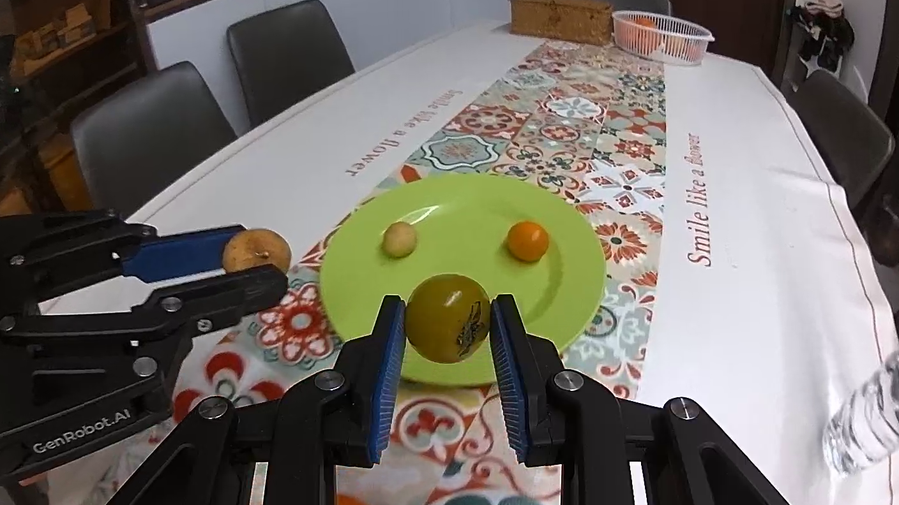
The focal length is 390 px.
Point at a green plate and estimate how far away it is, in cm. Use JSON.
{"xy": [465, 217], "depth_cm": 35.0}
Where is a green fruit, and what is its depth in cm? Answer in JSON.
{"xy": [447, 320], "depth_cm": 10.8}
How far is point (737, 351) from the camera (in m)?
0.214
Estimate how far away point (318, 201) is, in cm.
39.9
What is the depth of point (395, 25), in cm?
152.4
